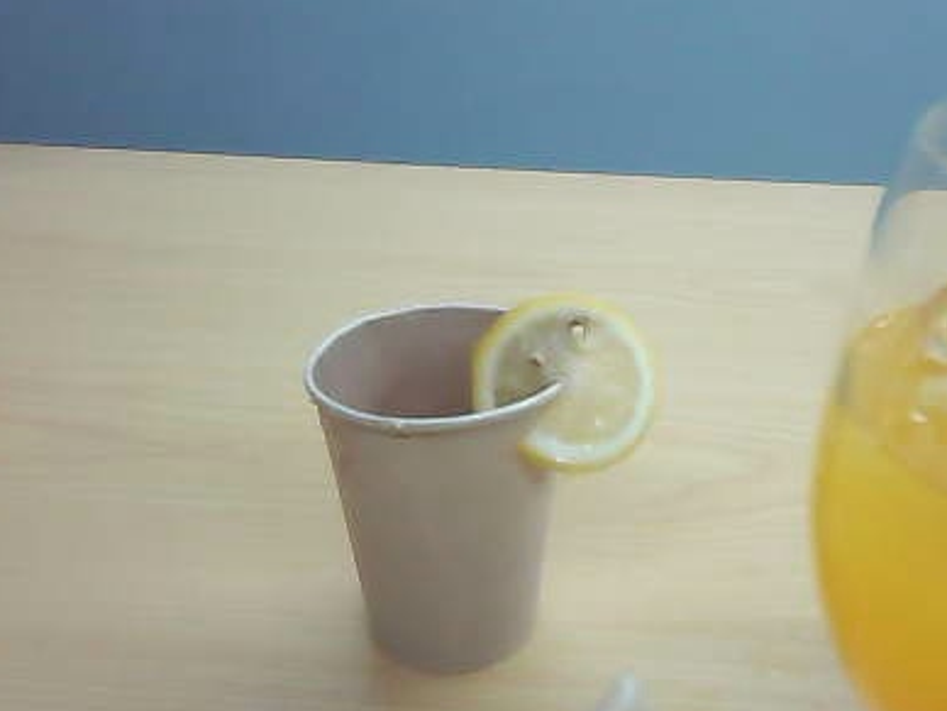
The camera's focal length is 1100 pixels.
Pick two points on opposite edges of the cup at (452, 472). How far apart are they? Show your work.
True span ≈ 11.0 cm
Endpoints: (410, 309), (501, 659)
Apparent span = √((501 − 410)² + (659 − 309)²) = 362 px
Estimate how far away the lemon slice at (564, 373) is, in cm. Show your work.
True span ≈ 5.1 cm
Endpoints: (504, 316), (636, 442)
Apparent span = √((636 − 504)² + (442 − 316)²) = 182 px
Distance = focal length × true span / apparent span = 1100 × 5.1 / 182 = 30.8 cm
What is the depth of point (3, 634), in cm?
34.5
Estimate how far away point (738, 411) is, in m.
0.48
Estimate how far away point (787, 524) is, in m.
0.41
